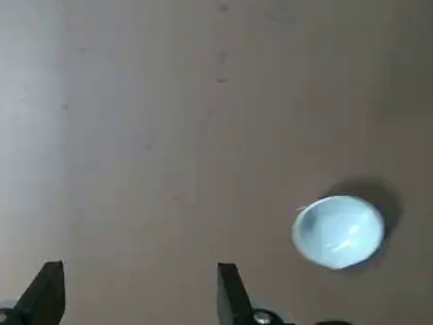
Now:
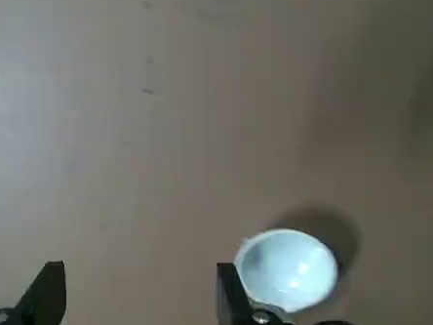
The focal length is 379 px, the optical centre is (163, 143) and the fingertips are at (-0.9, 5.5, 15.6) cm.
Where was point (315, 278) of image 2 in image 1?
[364, 237]
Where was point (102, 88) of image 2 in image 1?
[179, 80]
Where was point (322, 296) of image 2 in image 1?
[369, 253]
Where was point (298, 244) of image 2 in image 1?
[351, 208]
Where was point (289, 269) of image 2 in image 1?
[341, 230]
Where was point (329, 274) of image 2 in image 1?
[376, 234]
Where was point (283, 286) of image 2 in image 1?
[335, 245]
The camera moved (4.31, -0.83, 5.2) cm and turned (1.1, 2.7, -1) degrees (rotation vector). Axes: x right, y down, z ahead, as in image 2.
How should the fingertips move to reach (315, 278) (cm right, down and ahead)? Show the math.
Match in image 1: (364, 237)
Lens distortion: small
With the camera's turn undone = (364, 237) rotated by (-1.1, -2.7, 1) degrees = (341, 246)
Parallax in y = 246 - 278 = -32 px
Pixels from centre = 246 - 143 = 103 px
Depth = (focal length × move down - pixels from centre × move ahead) / parallax = (379 × (-0.83) - 103 × 5.2) / (-32) = (-314.57 - 535.6) / (-32) = -850.17 / (-32) = 26.6 cm
Right of the camera ≈ 10.8 cm
Down from the camera ≈ 9.6 cm
From the fingertips = (right, down, depth) - fingertips = (10.8, 9.6, 26.6) - (-0.9, 5.5, 15.6) = (11.7, 4.1, 11.0) cm
Is that point where the fingertips would close? no
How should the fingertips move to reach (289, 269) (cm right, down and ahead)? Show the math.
Match in image 1: (341, 230)
Lens distortion: small
With the camera's turn undone = (341, 230) rotated by (-1.1, -2.7, 1) degrees = (319, 239)
Parallax in x = 319 - 289 = 30 px
Pixels from centre = 319 - 163 = 156 px
Depth = (focal length × move right - pixels from centre × move ahead) / parallax = (379 × 4.31 - 156 × 5.2) / 30 = (1633.49 - 811.2) / 30 = 822.29 / 30 = 27.4 cm
Right of the camera = (x - centre x) × depth / focal length = (289 - 163) × 27.4 / 379 = 9.1 cm
Down from the camera = (y - centre y) × depth / focal length = (269 - 143) × 27.4 / 379 = 9.1 cm
From the fingertips = (right, down, depth) - fingertips = (9.1, 9.1, 27.4) - (-0.9, 5.5, 15.6) = (10.0, 3.6, 11.8) cm
Is that point where the fingertips would close? no
